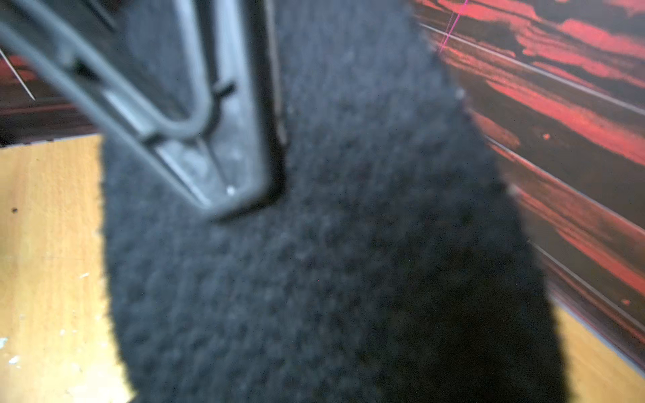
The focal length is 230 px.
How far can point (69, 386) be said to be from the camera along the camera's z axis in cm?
22.3

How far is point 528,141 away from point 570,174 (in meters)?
0.07

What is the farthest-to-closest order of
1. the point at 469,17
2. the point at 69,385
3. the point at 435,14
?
the point at 435,14, the point at 469,17, the point at 69,385

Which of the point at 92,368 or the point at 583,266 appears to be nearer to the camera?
the point at 92,368

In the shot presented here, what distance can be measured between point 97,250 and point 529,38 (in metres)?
0.69

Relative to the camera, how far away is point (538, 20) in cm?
32.3

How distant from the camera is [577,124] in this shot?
32.2cm

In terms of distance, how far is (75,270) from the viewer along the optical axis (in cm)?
29.3

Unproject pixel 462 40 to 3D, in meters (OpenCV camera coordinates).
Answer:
(0.248, -0.266, 0.405)

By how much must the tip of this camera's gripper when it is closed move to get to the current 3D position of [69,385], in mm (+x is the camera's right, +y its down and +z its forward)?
(-254, 121, 128)

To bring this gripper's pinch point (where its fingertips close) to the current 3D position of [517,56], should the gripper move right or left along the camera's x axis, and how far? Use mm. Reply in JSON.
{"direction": "right", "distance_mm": 301}

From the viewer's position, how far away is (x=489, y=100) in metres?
0.40

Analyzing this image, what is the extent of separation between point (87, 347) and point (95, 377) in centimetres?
3.3

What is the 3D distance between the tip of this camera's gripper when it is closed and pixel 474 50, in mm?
494

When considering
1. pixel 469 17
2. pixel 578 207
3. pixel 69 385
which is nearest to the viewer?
pixel 69 385

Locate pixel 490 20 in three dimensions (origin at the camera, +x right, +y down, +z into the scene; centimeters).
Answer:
(26.9, -27.1, 36.6)

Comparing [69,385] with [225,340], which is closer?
[225,340]

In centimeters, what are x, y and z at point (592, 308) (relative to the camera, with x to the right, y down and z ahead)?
(43.8, 16.6, 36.8)

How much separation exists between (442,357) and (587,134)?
0.46m

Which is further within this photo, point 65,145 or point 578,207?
point 65,145

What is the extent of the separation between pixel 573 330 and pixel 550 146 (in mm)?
275

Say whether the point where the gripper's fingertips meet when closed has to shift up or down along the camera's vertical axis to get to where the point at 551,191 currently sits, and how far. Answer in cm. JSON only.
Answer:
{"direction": "up", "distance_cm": 6.3}

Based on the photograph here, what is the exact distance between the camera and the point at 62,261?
29.7 cm

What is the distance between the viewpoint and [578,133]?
0.32 m

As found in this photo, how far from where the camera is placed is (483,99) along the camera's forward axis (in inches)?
15.92

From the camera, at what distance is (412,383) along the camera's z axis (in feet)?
0.14

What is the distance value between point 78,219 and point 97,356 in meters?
0.21
